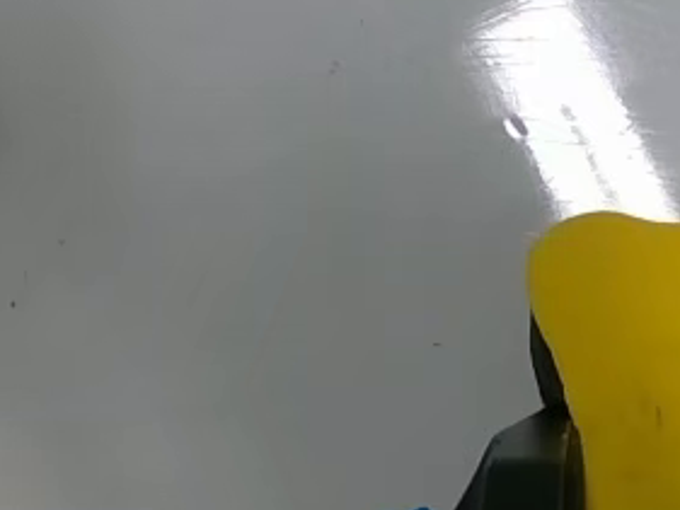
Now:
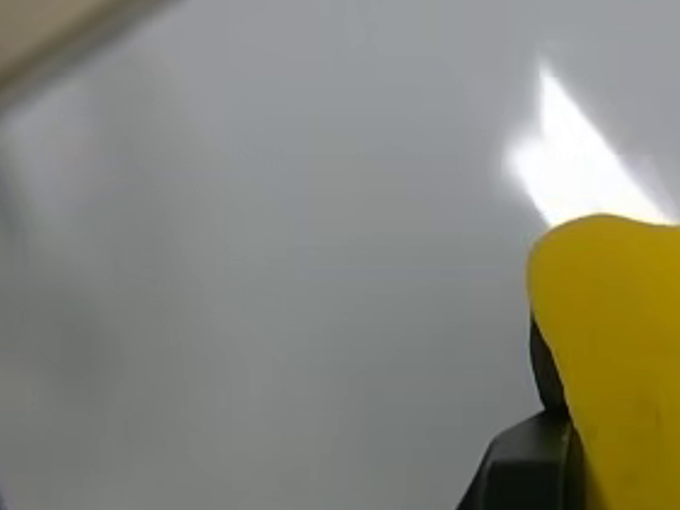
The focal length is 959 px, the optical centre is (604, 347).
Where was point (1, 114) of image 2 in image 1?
out of view
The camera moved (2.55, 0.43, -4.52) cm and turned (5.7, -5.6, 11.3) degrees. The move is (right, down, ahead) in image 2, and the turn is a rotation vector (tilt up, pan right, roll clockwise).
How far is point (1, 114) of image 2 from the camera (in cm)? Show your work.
In image 1: out of view, so can't triangulate
Depth by eye ~ 20.5 cm
